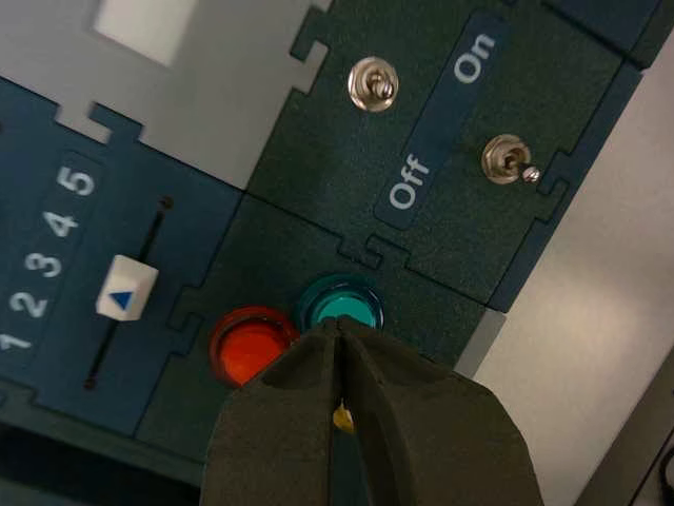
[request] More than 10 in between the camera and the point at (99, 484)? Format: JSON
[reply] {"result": false}
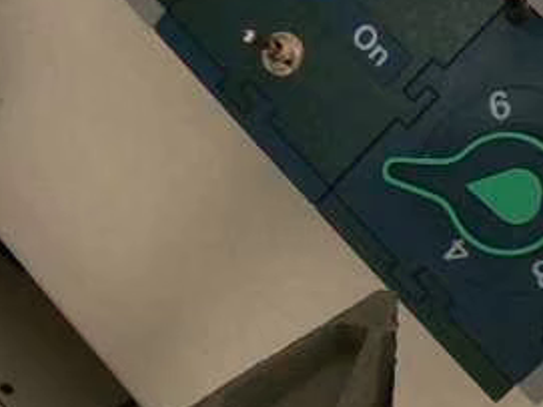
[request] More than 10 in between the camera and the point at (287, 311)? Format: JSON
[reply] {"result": true}
